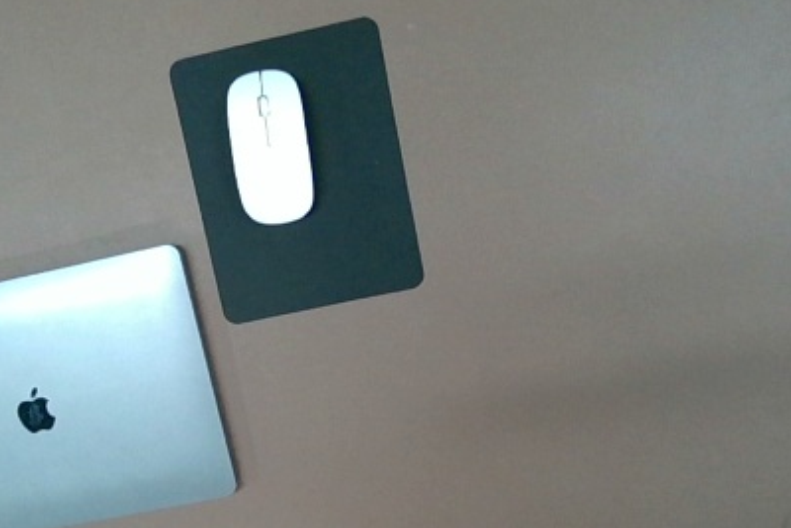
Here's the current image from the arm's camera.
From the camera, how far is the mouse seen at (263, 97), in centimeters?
Around 57.5 centimeters

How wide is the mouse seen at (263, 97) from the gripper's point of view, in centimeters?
Around 5.9 centimeters

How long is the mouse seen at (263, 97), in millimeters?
Around 116 millimeters

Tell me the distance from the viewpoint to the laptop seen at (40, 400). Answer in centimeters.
Around 63.7 centimeters

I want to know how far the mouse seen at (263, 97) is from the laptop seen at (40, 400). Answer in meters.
Around 0.305 meters

